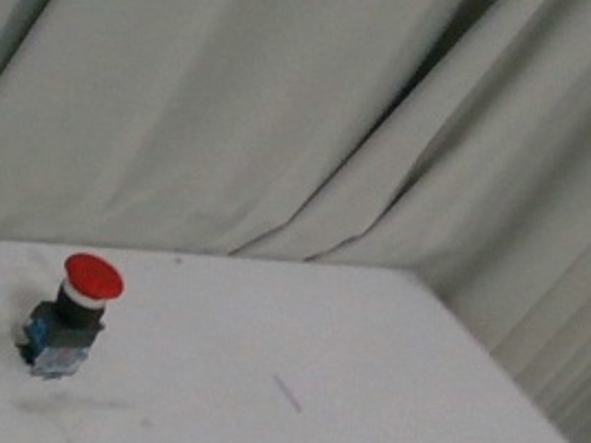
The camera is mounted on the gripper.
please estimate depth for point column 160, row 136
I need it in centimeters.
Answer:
62.5 centimeters
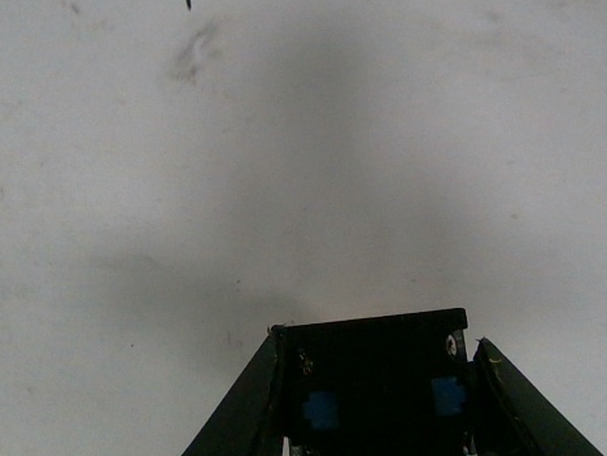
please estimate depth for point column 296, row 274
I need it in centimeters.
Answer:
24.2 centimeters
